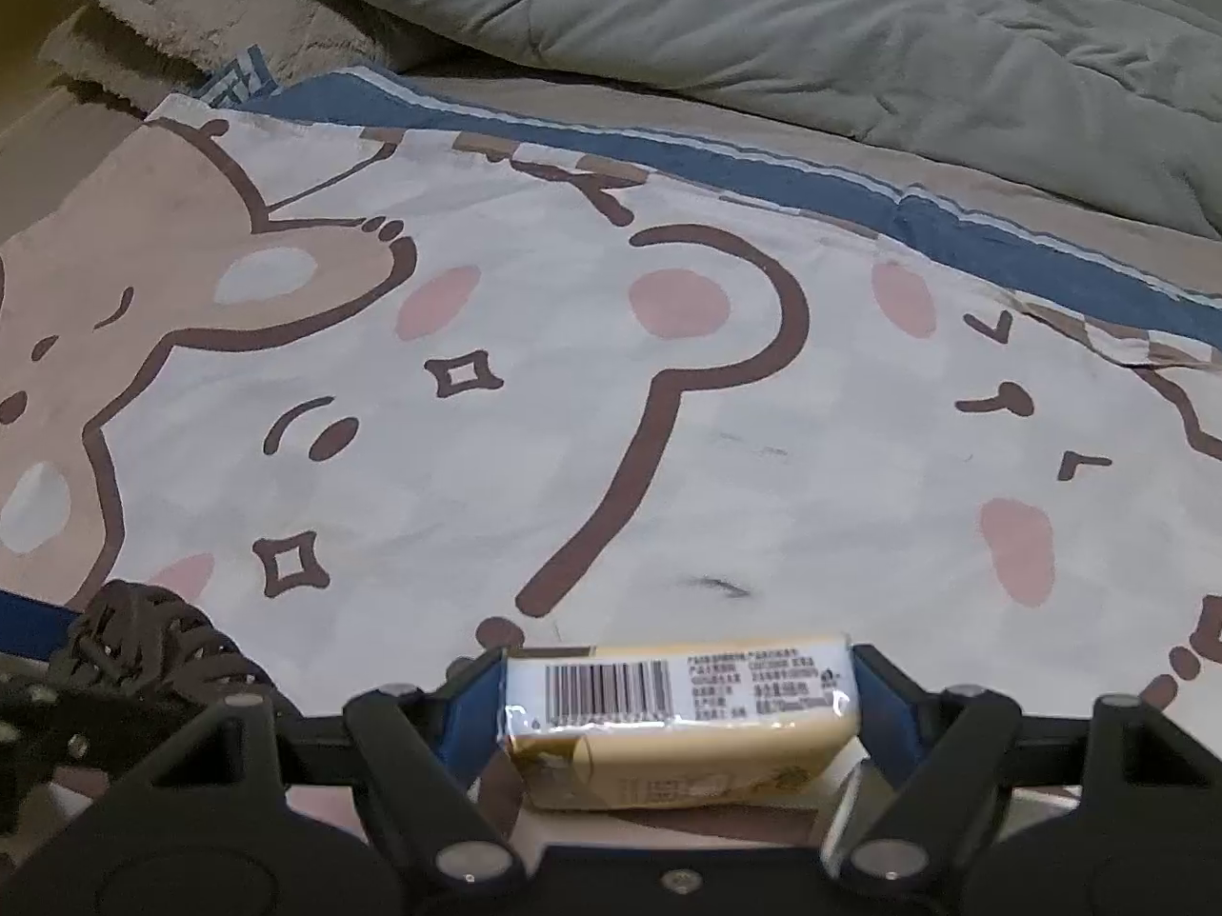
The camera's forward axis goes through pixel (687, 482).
Query: What translation vector, in metres, points from the camera to the barcode label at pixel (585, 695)? Axes: x right, y down, z forward.
Result: (-0.019, 0.039, 0.125)
